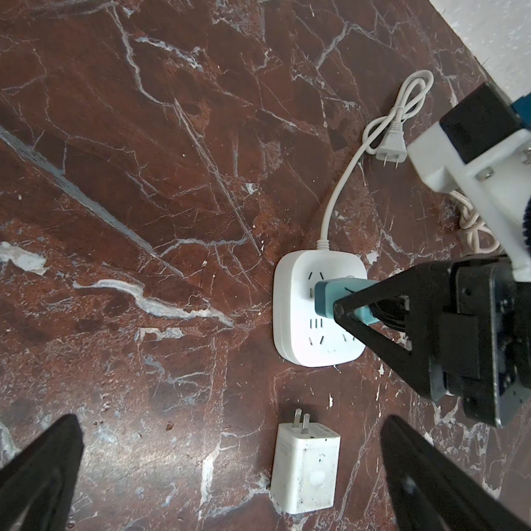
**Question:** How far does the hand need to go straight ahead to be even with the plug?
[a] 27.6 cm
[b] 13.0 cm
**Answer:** b

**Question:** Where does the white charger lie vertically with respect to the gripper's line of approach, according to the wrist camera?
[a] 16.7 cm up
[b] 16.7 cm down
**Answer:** b

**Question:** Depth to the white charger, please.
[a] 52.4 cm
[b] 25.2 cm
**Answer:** b

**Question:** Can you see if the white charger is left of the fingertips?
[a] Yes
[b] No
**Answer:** b

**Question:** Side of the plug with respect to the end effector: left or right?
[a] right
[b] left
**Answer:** a

